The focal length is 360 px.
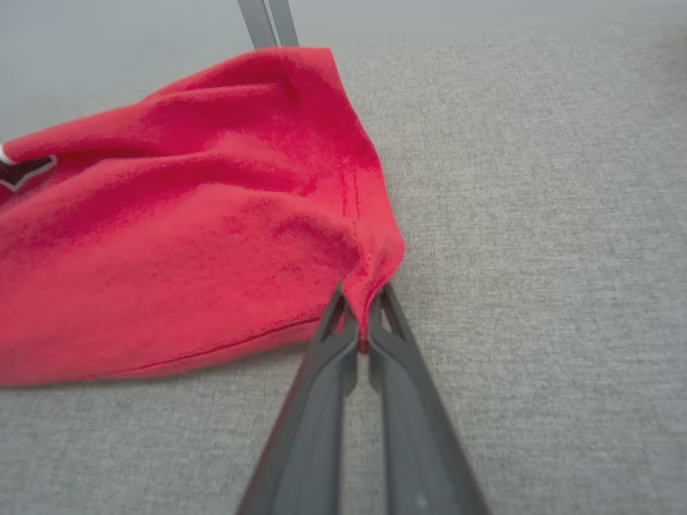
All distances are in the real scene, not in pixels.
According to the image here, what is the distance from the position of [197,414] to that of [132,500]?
0.095 ft

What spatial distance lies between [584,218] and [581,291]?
0.035 m

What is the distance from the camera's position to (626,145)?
0.157 metres

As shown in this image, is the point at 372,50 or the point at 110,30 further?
the point at 110,30

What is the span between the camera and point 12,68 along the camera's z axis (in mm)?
660

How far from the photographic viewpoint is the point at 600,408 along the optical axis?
0.320 ft

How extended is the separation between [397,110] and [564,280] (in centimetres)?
13.0

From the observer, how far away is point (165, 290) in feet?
0.412

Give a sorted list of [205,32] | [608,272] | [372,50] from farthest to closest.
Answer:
[205,32], [372,50], [608,272]

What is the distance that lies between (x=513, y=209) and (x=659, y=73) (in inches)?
5.76

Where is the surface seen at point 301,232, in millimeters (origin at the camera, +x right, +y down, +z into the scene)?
(-15, -9, 128)

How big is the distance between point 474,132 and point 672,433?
0.465ft

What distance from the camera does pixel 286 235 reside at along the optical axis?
129 millimetres

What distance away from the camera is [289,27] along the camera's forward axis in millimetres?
582

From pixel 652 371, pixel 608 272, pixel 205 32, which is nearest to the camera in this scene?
pixel 652 371

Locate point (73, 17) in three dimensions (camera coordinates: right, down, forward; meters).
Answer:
(-0.453, -0.403, 0.587)

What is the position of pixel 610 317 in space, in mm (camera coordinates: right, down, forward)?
(85, 19, 112)

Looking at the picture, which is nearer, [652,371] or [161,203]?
[652,371]

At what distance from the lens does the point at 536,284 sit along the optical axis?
0.401ft

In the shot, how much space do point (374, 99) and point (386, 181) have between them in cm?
7.8

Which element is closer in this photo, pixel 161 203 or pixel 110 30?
pixel 161 203

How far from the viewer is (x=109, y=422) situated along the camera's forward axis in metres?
0.119

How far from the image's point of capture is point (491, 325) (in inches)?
4.59
